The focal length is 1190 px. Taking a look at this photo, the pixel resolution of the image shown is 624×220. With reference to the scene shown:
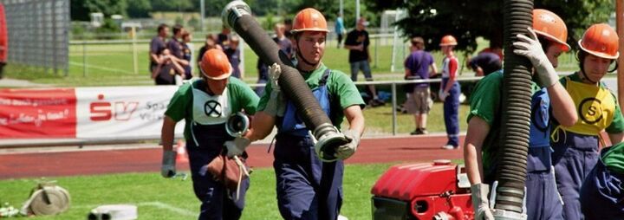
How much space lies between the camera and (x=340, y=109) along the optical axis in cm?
729

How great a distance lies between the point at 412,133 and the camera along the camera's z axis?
2047 cm

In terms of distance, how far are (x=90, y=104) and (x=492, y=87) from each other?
43.2 feet

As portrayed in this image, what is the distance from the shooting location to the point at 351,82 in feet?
24.0

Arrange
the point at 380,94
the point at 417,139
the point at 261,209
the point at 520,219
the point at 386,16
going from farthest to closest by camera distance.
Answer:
the point at 386,16, the point at 380,94, the point at 417,139, the point at 261,209, the point at 520,219

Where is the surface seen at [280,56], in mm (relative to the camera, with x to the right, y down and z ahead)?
(-180, -303, 6781)

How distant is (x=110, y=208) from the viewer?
11.0 metres

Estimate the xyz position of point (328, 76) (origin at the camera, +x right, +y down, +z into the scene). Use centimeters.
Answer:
(10, -20, 727)

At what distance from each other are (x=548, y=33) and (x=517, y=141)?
93cm

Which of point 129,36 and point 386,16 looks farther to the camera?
point 129,36

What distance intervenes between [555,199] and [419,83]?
1382 cm

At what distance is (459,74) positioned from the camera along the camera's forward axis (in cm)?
3167

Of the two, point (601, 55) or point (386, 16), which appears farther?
point (386, 16)

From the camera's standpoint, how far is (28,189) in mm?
14125

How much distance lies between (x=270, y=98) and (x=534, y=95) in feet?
5.70

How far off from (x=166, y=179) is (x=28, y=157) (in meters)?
4.02

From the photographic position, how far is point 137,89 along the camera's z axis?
18641 millimetres

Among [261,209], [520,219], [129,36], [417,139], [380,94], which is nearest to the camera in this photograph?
[520,219]

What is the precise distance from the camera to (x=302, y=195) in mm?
7266

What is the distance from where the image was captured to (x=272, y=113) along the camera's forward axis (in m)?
7.29

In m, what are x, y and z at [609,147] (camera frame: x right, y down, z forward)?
(1.76, 0.22, 7.04)

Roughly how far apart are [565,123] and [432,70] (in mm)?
15644

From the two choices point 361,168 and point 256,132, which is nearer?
point 256,132
